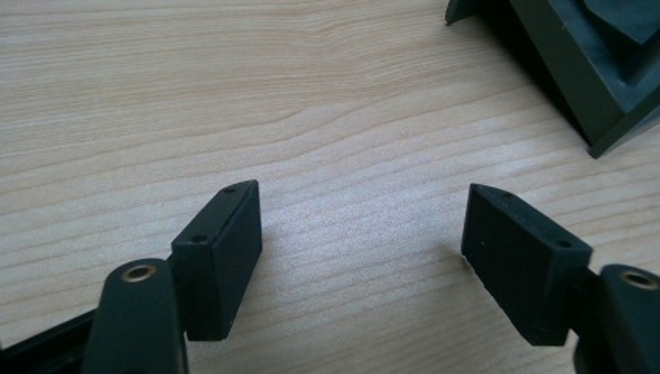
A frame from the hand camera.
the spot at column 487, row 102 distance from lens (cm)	14.2
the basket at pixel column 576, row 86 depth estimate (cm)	12.9
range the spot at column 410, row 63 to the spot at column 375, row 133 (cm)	4.4
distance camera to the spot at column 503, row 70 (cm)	15.1
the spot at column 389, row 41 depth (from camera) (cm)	15.9
